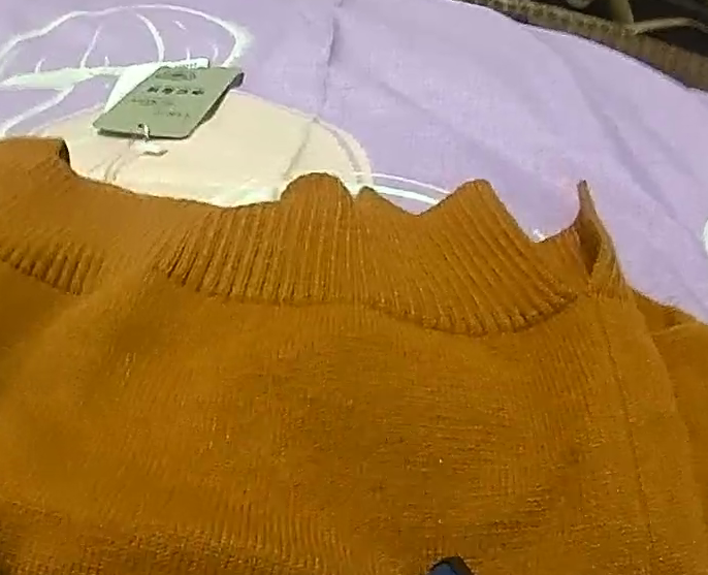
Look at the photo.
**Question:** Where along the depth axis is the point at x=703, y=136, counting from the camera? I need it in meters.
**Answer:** 0.302 meters

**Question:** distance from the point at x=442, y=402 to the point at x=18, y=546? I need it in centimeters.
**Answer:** 9.2 centimeters

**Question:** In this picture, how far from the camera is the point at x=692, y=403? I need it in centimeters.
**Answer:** 14.5 centimeters

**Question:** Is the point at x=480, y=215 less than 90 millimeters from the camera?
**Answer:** No

